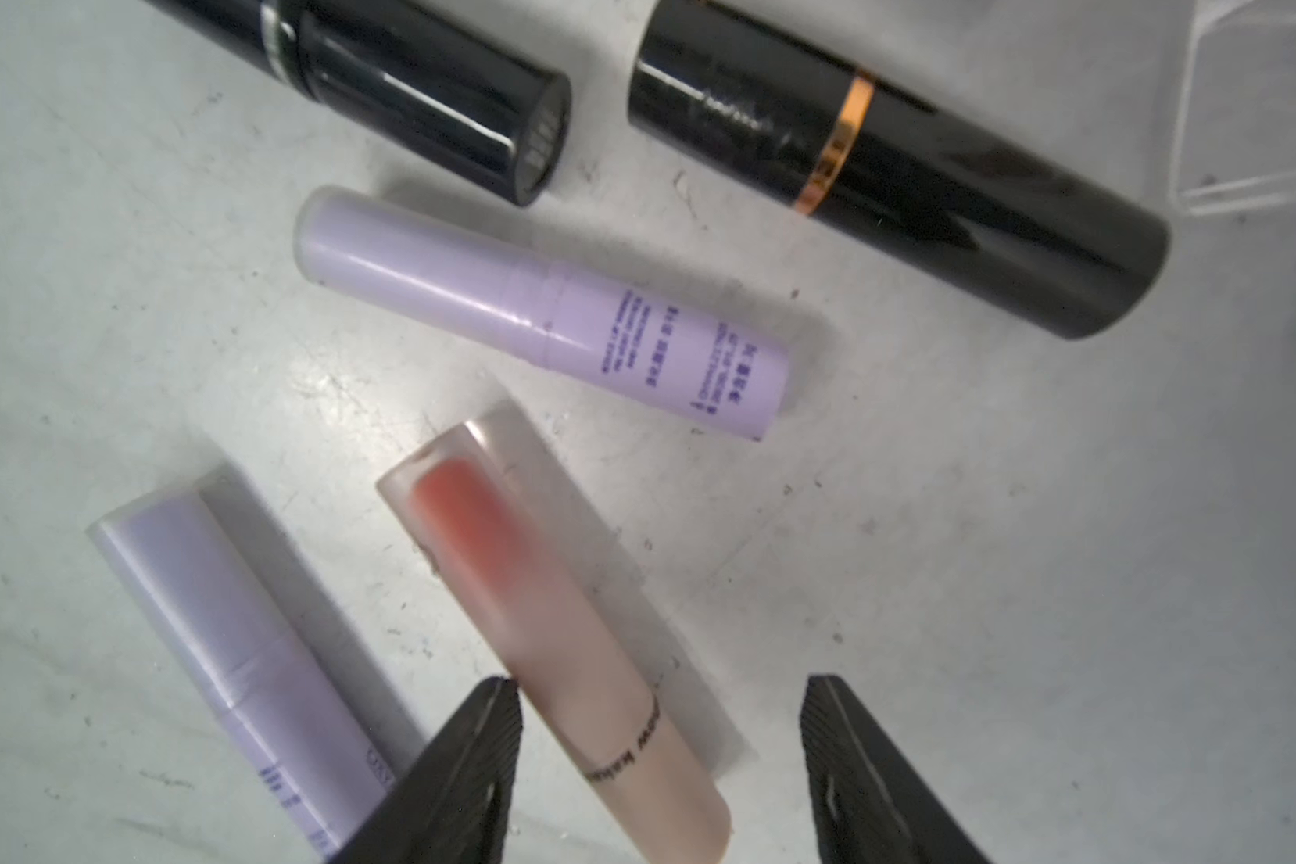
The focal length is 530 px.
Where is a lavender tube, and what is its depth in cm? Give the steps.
Location: (585, 324)
Endpoints: (298, 222), (783, 395)
Apparent span = √((783 − 298)² + (395 − 222)²) = 515 px
Actual span ≈ 8.2 cm
Distance = focal length × actual span ÷ apparent span = 530 × 8.2 ÷ 515 = 8.4 cm
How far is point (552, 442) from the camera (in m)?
0.103
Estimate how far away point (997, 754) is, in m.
0.110
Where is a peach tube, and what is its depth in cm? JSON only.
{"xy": [522, 598], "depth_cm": 9.3}
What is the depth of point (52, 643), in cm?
12.0
